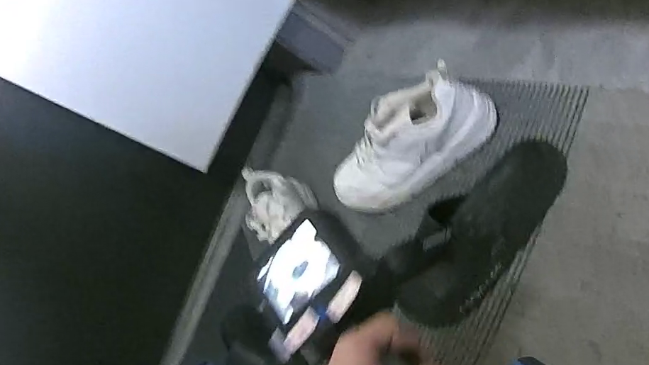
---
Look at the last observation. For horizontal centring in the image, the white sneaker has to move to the left.
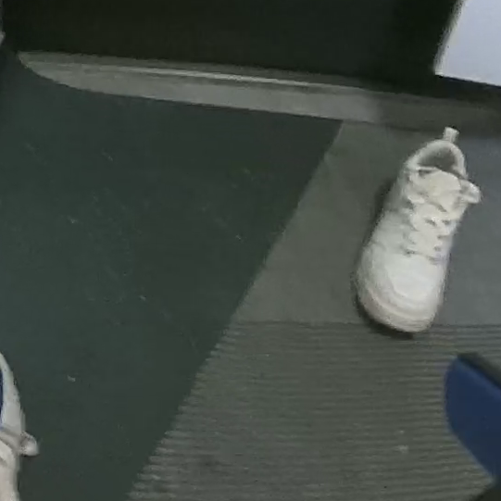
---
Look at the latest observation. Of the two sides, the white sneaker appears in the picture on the right.
